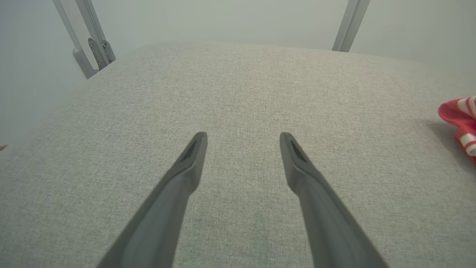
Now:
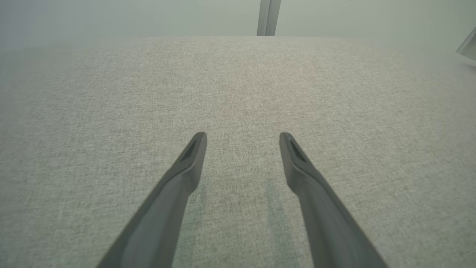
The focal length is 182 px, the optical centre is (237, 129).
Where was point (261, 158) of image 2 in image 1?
[352, 131]
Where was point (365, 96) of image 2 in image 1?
[435, 109]
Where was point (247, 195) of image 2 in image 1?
[343, 147]
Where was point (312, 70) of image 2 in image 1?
[391, 84]
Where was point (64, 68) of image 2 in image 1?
[212, 58]
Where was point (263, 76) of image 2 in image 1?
[351, 82]
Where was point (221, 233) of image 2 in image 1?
[328, 161]
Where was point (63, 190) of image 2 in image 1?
[236, 122]
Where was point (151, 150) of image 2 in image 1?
[281, 113]
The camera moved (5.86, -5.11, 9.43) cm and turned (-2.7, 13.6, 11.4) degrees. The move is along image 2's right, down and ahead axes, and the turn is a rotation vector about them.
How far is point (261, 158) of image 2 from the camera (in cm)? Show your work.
Same point in image 1: (352, 131)
Lens distortion: small
Without the rotation = (352, 131) rotated by (2.7, -13.6, -11.4) degrees = (297, 106)
Shift in y = 106 − 158 = -52 px
Pixels from centre = 106 − 129 = -23 px
Depth = (focal length × move down − pixels from centre × move ahead) ÷ shift = (182 × (-5.11) − (-23) × 9.43) ÷ (-52) = (-930.02 − (-216.89)) ÷ (-52) = -713.13 ÷ (-52) = 13.7 cm
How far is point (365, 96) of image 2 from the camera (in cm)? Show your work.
Same point in image 1: (435, 109)
Lens distortion: too large to triangulate
Estimated depth ≈ 20.0 cm
